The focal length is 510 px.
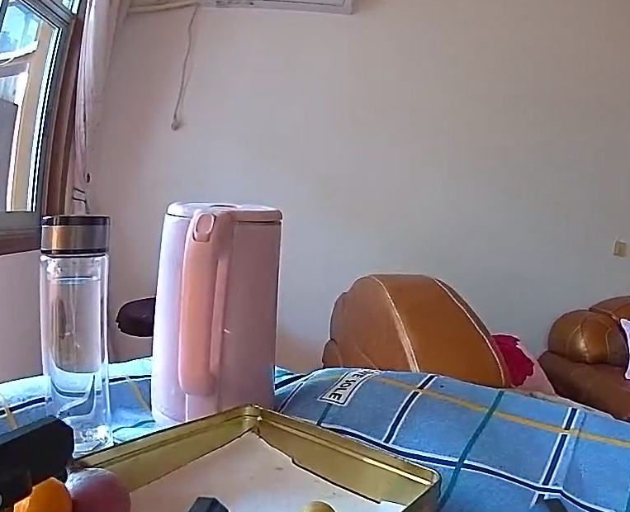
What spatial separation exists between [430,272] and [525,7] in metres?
1.669

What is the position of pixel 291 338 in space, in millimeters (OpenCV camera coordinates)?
(-125, 421, 2595)

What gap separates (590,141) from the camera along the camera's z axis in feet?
8.392

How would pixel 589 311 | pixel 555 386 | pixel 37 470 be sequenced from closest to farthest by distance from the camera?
1. pixel 37 470
2. pixel 555 386
3. pixel 589 311

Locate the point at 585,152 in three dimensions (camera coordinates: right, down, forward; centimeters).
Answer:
(149.2, -66.1, 256.0)

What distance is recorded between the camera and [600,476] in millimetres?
348

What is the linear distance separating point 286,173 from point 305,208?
0.203 meters

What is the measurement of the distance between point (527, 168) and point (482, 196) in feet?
1.021

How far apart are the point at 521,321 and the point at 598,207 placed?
2.683 ft

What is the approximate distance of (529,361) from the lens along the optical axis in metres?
1.927

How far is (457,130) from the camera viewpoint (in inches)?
100.39

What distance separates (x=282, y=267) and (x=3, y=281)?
1381mm

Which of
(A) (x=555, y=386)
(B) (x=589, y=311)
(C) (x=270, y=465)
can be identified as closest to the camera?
(C) (x=270, y=465)

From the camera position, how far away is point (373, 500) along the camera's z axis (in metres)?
0.355

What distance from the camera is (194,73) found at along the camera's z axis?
251.3 centimetres

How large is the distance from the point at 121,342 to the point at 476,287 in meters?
1.861

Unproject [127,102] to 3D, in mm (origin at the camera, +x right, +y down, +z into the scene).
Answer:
(-999, -855, 2512)

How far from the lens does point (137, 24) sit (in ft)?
8.147

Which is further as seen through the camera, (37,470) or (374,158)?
(374,158)

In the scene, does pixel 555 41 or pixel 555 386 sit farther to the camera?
pixel 555 41

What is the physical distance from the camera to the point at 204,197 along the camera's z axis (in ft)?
8.387

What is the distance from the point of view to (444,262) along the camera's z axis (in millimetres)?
2585

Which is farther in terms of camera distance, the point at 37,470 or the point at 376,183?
the point at 376,183
